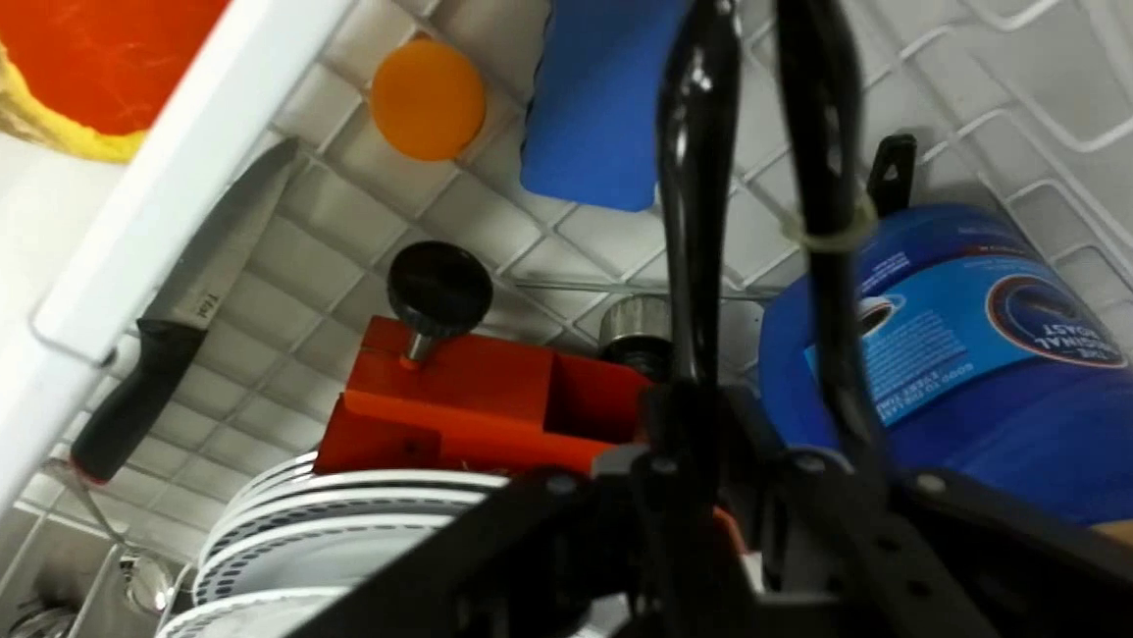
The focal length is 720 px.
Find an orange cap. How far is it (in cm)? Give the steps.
Location: (429, 97)
Endpoints: (392, 148), (463, 54)
Span in pixels = sqrt((463 - 392)^2 + (148 - 54)^2) = 118 px
Real span: about 4.2 cm
Distance from the camera = focal length * real span / span in pixels = 720 * 4.2 / 118 = 25.6 cm
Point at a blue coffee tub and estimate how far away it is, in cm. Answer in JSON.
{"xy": [957, 393], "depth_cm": 22.1}
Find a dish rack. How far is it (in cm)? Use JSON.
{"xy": [71, 329], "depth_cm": 16.7}
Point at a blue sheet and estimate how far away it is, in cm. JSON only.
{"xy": [606, 109], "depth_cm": 24.1}
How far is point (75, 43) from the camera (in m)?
0.240
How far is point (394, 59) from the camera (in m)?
0.246
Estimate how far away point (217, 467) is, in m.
0.421
